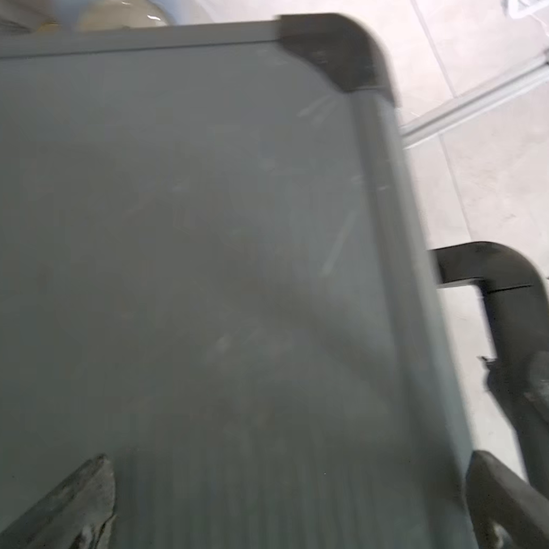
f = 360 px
How long is the black corner cap @ (325, 39) in actual size? Reply in plain English. -> Best guess, 2.0 inches.
Quick one: depth of the black corner cap @ (325, 39)? Reply in plain English. -> Its depth is about 5.6 inches.
